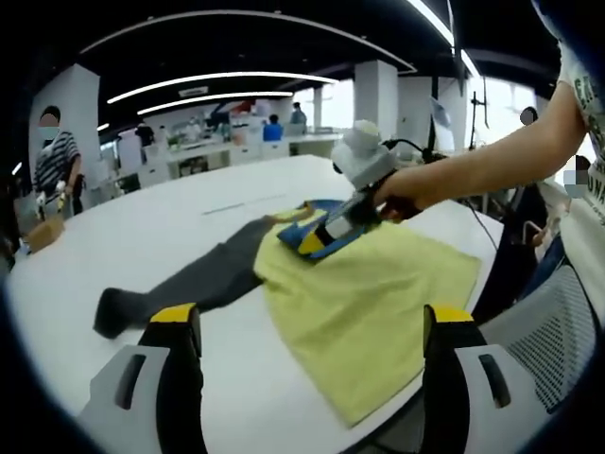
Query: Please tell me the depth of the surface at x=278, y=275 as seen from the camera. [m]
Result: 0.288 meters.
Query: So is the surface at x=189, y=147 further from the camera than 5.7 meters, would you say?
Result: No.
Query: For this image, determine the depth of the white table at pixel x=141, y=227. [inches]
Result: 17.0 inches.
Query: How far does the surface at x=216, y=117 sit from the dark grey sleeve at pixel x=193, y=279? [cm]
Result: 654.9 centimeters.
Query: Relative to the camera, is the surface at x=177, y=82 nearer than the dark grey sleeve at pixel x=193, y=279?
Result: No.
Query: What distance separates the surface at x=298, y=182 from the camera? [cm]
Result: 73.5 centimeters.
